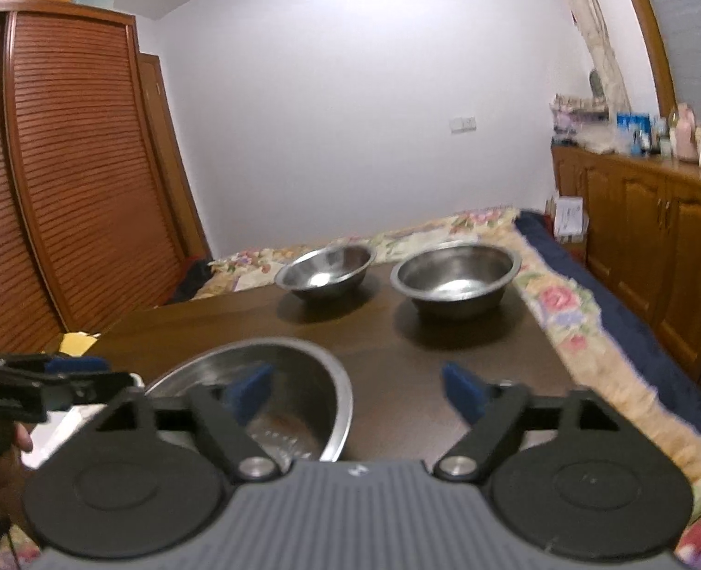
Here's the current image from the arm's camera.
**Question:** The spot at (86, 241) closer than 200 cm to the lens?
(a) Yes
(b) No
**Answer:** a

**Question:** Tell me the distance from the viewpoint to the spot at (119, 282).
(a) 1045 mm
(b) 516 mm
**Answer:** a

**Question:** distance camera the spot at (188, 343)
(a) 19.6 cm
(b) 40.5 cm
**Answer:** b

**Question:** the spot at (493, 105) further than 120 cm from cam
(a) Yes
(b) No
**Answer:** a

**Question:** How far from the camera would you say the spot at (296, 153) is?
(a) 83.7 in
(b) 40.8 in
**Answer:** a

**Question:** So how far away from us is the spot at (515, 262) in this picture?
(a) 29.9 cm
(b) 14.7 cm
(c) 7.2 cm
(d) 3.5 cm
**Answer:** a

